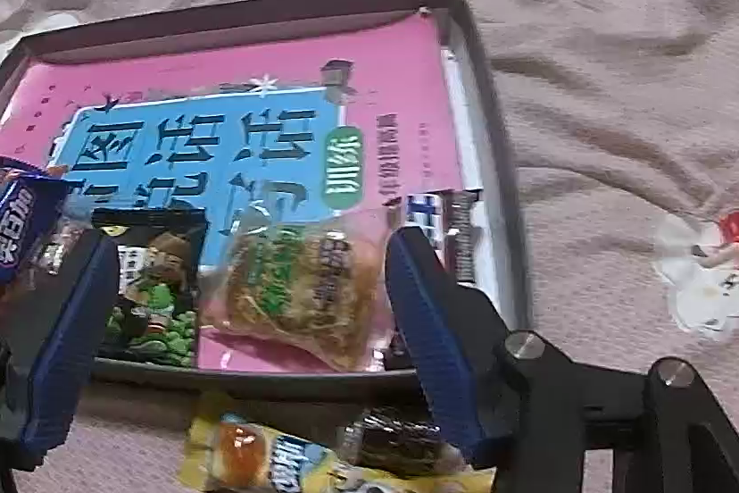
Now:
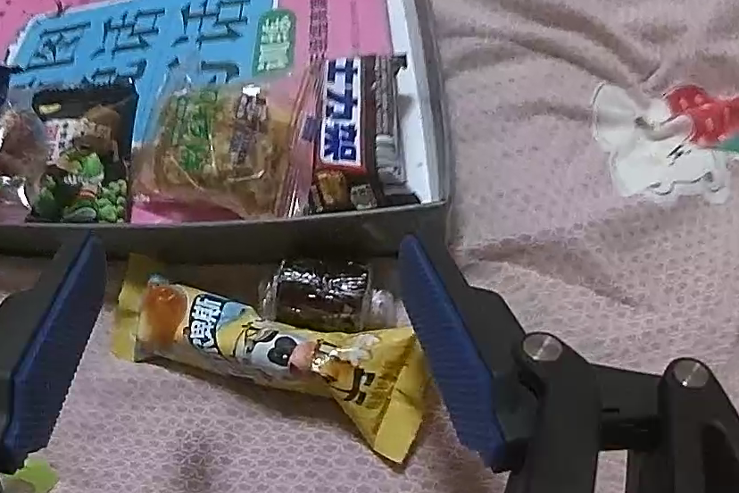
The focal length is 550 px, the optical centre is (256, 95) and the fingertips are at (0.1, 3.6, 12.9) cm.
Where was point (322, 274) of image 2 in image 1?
[404, 421]
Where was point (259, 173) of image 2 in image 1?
[342, 321]
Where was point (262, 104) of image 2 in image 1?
[347, 250]
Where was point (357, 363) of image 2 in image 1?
out of view
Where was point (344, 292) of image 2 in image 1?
[426, 439]
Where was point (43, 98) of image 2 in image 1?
[104, 217]
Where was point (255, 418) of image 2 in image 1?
out of view
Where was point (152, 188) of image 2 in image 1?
[222, 319]
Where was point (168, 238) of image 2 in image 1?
[247, 381]
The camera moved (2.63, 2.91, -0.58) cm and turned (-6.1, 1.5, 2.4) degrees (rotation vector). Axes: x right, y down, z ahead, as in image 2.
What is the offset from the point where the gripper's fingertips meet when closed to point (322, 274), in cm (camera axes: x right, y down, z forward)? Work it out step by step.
Same point in image 1: (404, 421)
Lens distortion: too large to triangulate
Estimated depth ≈ 16.4 cm
Right of the camera ≈ 2.1 cm
Down from the camera ≈ 5.6 cm
From the fingertips = (right, down, depth) − fingertips = (2.1, 5.6, 16.4) − (0.1, 3.6, 12.9) = (2.0, 2.0, 3.5) cm
Between the fingers? no
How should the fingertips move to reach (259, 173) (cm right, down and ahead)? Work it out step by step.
Same point in image 1: (342, 321)
Lens distortion: too large to triangulate
Estimated depth ≈ 18.8 cm
Right of the camera = (x − centre x) × depth / focal length = (259 − 256) × 18.8 / 550 = 0.1 cm
Down from the camera = (y − centre y) × depth / focal length = (173 − 95) × 18.8 / 550 = 2.7 cm
From the fingertips = (right, down, depth) − fingertips = (0.1, 2.7, 18.8) − (0.1, 3.6, 12.9) = (0.0, -0.9, 5.9) cm
Between the fingers? no
